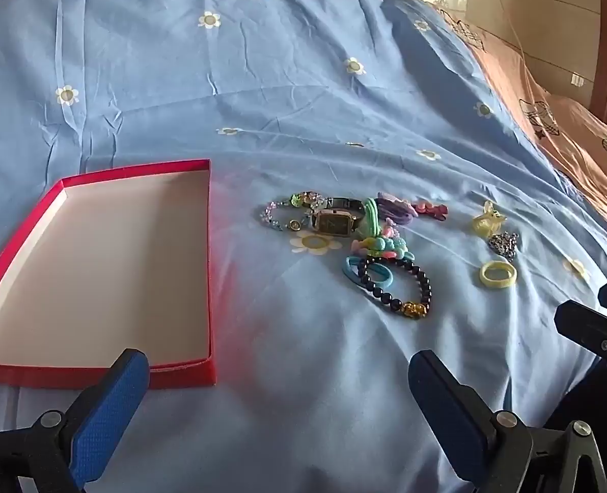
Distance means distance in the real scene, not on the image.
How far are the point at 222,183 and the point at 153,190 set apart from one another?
87 millimetres

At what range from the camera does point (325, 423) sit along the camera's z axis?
0.140m

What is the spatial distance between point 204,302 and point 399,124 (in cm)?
56.7

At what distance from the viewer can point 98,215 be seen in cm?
30.0

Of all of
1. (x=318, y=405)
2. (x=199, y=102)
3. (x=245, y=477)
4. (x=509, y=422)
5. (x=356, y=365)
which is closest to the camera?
(x=509, y=422)

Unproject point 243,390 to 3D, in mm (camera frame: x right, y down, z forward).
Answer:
(-33, 81, 160)

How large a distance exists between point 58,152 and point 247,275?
0.464m

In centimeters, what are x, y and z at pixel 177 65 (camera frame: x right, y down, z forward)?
(-23.7, -35.8, 50.5)

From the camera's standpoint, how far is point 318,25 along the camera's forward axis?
1.900 feet

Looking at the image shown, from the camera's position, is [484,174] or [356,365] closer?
[356,365]

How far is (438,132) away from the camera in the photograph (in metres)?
0.616

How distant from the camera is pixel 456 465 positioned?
0.064 metres

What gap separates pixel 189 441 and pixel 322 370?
0.084 metres

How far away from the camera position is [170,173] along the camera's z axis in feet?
1.185

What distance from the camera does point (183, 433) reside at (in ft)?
0.445

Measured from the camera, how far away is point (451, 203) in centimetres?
35.8

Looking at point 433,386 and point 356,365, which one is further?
point 356,365

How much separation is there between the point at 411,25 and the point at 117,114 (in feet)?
2.468

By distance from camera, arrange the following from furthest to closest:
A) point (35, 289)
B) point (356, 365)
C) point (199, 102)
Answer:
1. point (199, 102)
2. point (35, 289)
3. point (356, 365)

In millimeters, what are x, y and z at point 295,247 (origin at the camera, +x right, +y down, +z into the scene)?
(-7, 1, 276)

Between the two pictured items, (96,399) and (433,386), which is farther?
(433,386)

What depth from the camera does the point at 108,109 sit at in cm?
45.5

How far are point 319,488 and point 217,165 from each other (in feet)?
1.214
